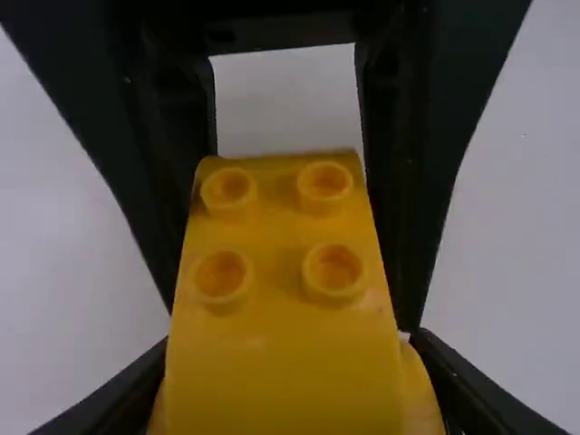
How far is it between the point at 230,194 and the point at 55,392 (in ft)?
0.28

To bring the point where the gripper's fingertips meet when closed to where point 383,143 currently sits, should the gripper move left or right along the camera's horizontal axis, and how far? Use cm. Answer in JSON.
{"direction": "right", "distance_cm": 2.1}

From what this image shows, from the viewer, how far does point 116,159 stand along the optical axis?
0.201ft

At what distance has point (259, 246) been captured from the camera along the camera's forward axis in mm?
63

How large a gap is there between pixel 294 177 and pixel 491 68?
0.127 feet

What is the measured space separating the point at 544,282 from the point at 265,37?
4.66 inches

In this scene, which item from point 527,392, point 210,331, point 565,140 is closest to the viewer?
point 210,331

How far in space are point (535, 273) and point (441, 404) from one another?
0.239 feet

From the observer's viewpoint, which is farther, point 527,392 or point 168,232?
point 527,392

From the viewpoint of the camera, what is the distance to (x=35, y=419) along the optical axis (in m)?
0.10

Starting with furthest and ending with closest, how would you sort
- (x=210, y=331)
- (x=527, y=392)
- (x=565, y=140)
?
(x=565, y=140) > (x=527, y=392) > (x=210, y=331)

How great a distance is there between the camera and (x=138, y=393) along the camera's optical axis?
0.198ft

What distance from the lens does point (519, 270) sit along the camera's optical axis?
11.9cm

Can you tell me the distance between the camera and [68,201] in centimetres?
14.1

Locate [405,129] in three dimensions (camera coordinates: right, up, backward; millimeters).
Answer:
(20, 17, -66)

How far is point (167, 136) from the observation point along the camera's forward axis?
67mm

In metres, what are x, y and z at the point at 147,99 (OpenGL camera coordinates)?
(-0.026, 0.021, -0.060)

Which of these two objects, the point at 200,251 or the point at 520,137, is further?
the point at 520,137

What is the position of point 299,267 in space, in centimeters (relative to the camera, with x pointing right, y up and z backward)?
(0.0, -0.8, -6.0)

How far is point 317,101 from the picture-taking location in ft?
0.57

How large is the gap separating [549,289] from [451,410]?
0.07 metres

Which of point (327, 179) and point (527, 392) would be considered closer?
point (327, 179)

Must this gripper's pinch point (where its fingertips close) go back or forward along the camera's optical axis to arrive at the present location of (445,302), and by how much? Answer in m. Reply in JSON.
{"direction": "forward", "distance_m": 0.019}

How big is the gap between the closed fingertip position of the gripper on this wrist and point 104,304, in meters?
0.07

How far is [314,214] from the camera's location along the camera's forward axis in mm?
66

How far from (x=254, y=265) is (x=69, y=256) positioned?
10.0cm

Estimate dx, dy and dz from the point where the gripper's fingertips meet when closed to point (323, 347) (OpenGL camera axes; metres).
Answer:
(0.003, 0.015, 0.041)
